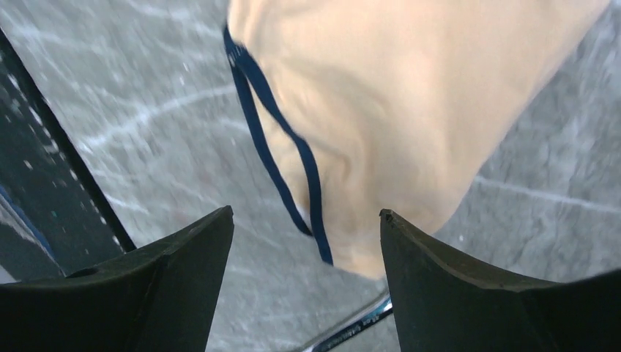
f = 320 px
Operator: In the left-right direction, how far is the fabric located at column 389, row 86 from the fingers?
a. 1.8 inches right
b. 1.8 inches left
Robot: a
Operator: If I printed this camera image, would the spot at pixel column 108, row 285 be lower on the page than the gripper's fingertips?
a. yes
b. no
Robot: a
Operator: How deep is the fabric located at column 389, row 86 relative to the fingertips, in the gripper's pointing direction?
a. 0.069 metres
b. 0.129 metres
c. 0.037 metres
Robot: a
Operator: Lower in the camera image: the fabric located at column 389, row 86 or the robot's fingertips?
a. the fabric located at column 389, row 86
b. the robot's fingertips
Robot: b
